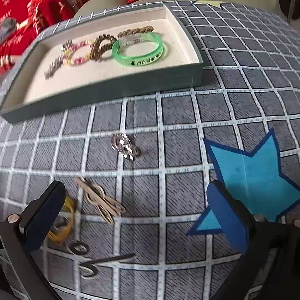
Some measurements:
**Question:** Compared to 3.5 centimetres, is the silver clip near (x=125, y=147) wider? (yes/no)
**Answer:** No

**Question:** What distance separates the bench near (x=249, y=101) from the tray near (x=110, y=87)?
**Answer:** 16.1 centimetres

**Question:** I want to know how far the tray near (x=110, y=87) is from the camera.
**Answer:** 17.7 centimetres

